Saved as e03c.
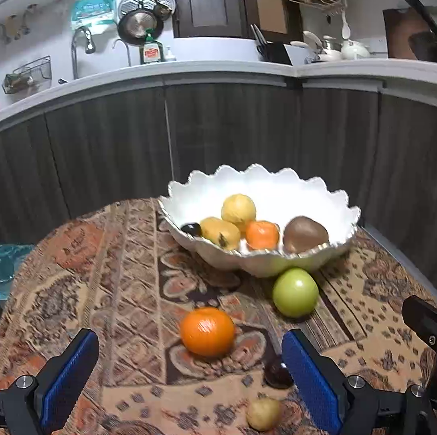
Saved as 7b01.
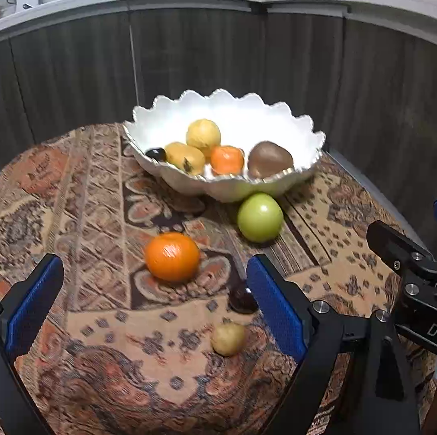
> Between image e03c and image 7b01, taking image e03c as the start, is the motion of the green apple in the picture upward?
yes
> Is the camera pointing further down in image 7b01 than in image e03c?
yes
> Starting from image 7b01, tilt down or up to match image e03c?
up
